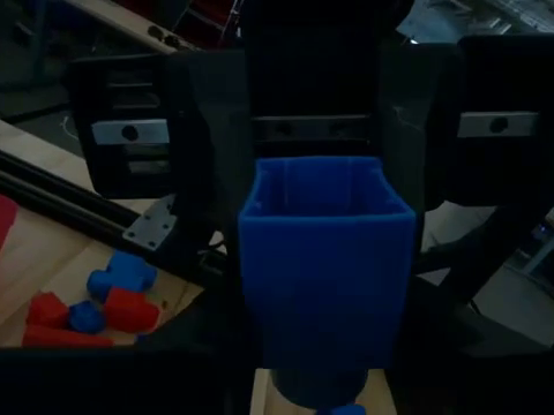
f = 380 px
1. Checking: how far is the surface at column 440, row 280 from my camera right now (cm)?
Its depth is about 56.4 centimetres.
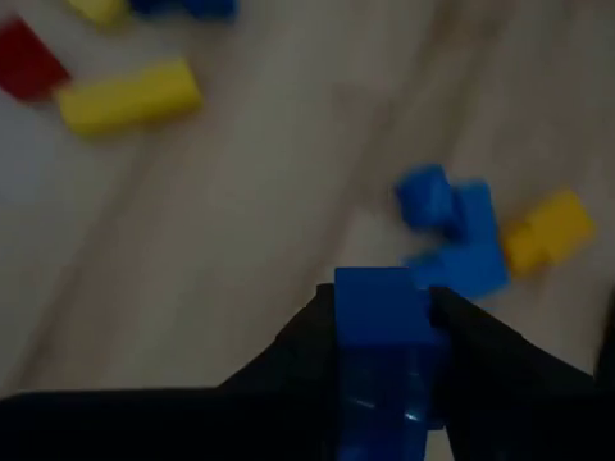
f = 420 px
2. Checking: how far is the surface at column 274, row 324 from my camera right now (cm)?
Its depth is about 25.7 centimetres.
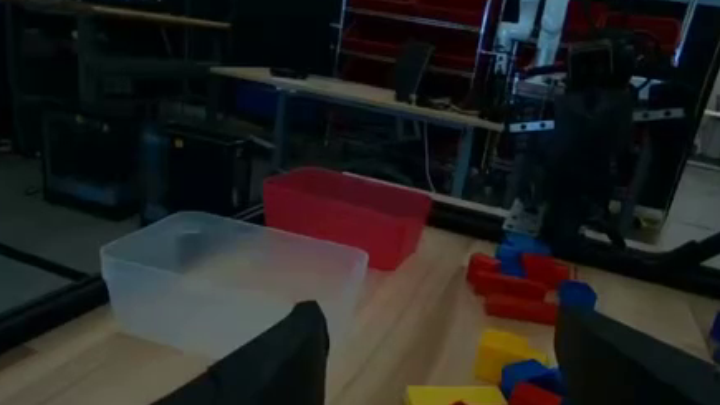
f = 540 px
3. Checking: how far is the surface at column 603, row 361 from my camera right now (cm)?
Its depth is about 8.3 centimetres.
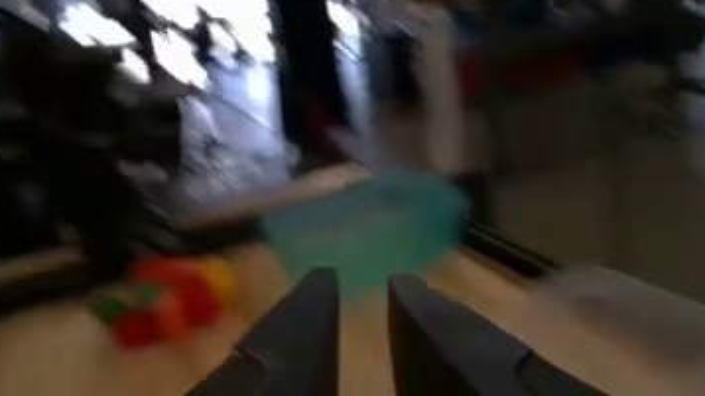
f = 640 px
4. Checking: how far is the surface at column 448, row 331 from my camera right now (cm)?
Its depth is about 8.2 centimetres.
